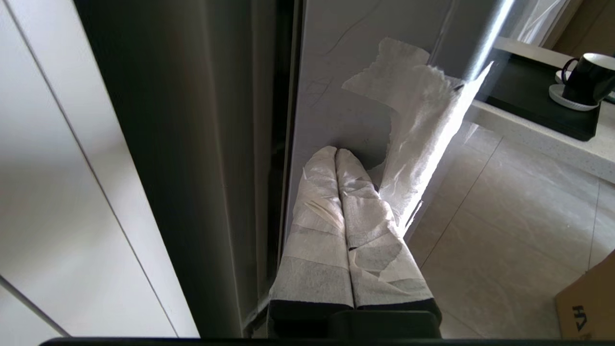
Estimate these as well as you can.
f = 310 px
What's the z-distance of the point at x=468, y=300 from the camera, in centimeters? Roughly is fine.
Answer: approx. 121cm
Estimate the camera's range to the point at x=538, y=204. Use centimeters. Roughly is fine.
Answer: approx. 154cm
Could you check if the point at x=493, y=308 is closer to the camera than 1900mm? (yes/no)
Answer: yes
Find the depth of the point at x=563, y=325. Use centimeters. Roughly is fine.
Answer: approx. 112cm
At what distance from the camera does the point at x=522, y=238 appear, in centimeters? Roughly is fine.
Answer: approx. 141cm
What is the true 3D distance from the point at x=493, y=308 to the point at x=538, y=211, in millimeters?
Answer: approx. 621mm
